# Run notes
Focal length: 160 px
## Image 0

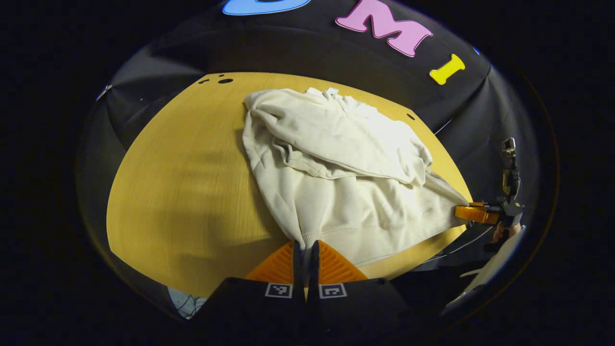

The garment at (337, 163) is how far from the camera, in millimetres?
211 millimetres
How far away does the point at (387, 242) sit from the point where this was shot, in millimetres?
172 millimetres
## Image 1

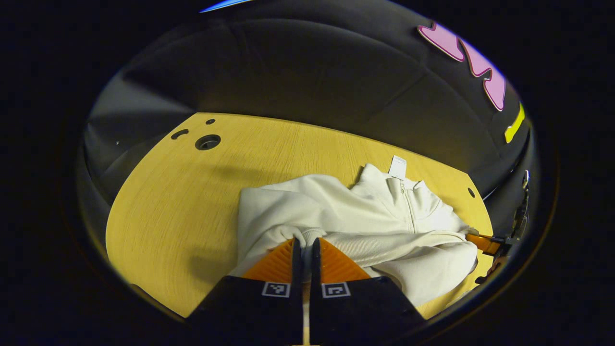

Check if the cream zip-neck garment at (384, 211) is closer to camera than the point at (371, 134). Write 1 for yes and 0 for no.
1
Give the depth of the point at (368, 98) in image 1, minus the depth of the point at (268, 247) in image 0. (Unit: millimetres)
76 millimetres
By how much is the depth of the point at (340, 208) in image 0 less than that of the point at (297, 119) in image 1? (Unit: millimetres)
144 millimetres
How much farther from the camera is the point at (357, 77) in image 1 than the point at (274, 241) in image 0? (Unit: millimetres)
30 millimetres
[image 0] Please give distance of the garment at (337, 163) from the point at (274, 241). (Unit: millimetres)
144 millimetres
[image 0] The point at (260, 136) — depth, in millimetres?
238 millimetres
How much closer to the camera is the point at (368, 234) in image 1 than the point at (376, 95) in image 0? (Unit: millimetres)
397 millimetres
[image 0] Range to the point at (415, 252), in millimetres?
190 millimetres
